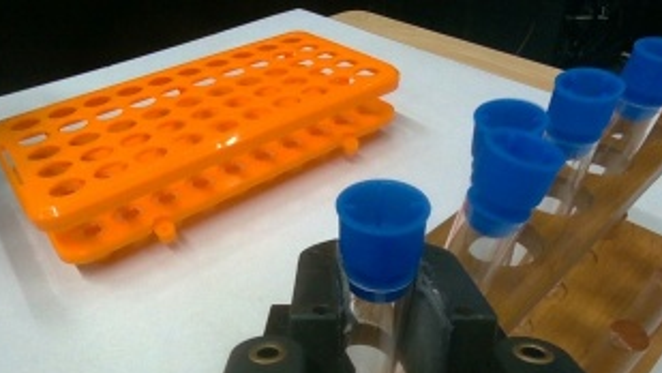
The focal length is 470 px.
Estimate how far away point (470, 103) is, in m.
0.38
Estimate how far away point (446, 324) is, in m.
0.07
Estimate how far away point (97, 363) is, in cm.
21.3
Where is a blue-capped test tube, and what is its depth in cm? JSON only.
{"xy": [382, 206], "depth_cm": 7.4}
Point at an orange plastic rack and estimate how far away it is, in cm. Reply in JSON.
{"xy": [127, 157], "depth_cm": 24.9}
